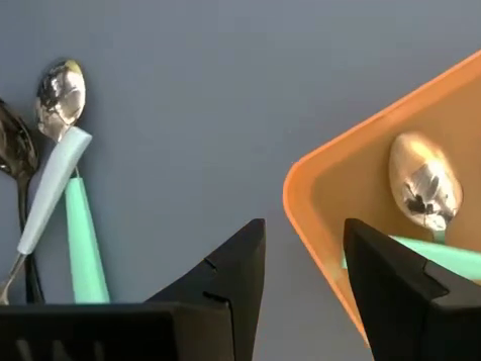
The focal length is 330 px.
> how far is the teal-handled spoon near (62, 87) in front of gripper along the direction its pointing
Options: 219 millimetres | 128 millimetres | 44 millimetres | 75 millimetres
128 millimetres
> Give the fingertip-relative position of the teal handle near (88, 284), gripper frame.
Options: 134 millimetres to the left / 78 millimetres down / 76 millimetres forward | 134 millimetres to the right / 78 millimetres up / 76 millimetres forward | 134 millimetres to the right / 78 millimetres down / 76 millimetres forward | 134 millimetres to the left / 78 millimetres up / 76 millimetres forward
134 millimetres to the left / 78 millimetres down / 76 millimetres forward
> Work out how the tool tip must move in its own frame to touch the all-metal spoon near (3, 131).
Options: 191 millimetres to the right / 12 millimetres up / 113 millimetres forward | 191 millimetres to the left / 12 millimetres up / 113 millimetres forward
191 millimetres to the left / 12 millimetres up / 113 millimetres forward
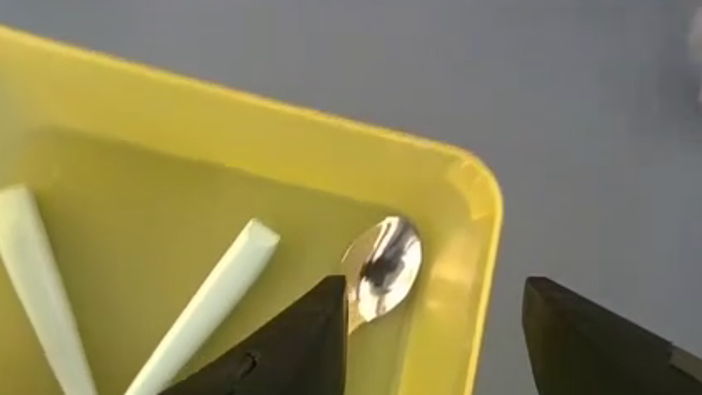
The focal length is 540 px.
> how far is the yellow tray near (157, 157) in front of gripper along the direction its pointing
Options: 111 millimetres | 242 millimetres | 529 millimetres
111 millimetres
